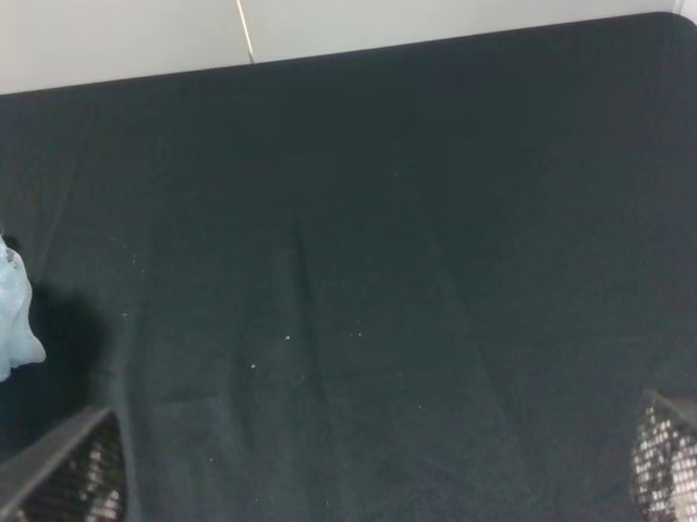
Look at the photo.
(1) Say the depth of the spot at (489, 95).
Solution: About 594 mm.
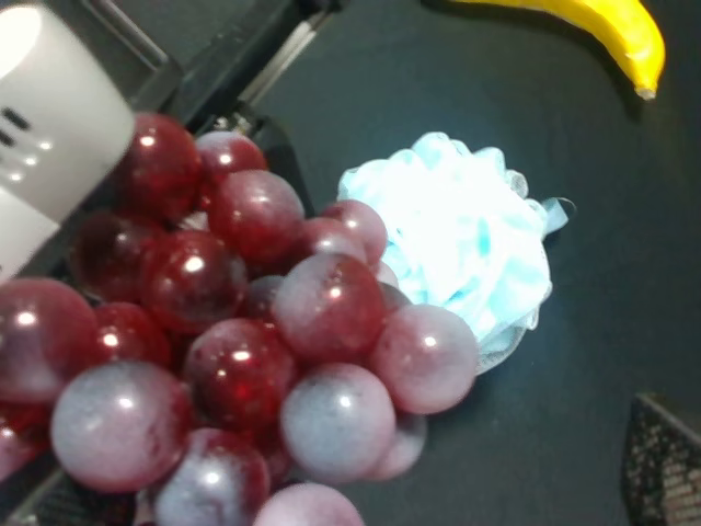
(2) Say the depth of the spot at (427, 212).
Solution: About 359 mm.
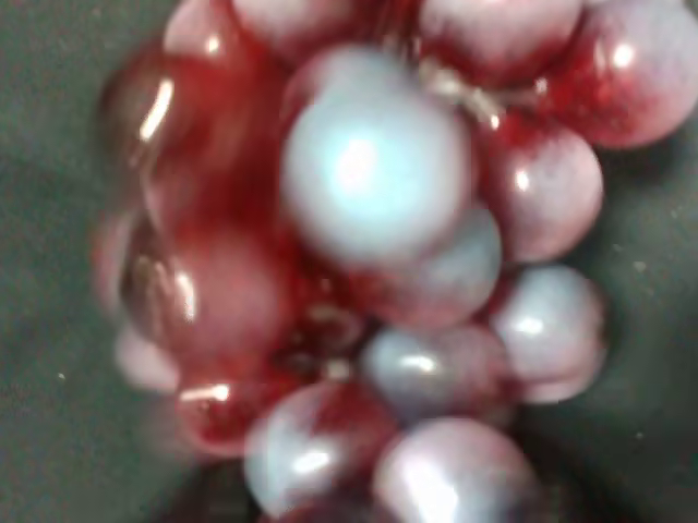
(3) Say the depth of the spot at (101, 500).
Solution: About 163 mm.
